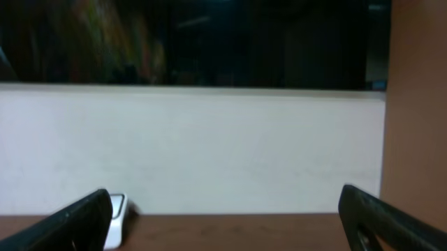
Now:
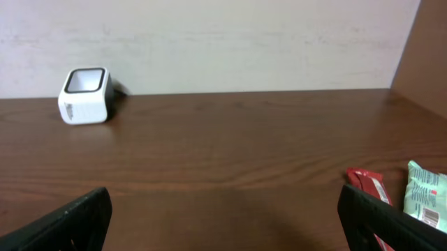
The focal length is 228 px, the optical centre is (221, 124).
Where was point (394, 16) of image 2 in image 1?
[365, 154]
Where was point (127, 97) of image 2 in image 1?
[139, 217]
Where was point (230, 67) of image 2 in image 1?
[231, 192]
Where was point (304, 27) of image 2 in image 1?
[292, 161]
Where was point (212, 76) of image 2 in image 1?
[215, 199]
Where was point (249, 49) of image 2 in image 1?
[247, 177]
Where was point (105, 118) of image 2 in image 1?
[119, 244]
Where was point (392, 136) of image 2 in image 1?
out of view
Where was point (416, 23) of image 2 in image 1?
[384, 160]
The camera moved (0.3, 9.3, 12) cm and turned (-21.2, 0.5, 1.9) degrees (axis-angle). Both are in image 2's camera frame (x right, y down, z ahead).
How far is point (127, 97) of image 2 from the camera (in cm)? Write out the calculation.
In image 1: (139, 217)
Lens distortion: small
Corrected for the turn = (139, 217) rotated by (21.2, -0.5, -1.9) degrees = (145, 131)
Shift in y = 131 - 97 = 34 px
Pixels from centre = 131 - 124 = 7 px
Depth = (focal length × move down - pixels from centre × move ahead) / shift = (228 × 9.3 - 7 × 12) / 34 = (2120.4 - 84) / 34 = 2036.4 / 34 = 59.9 cm
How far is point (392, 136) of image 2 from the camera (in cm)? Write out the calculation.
In image 1: out of view, so can't triangulate
Depth by eye ≈ 44.9 cm
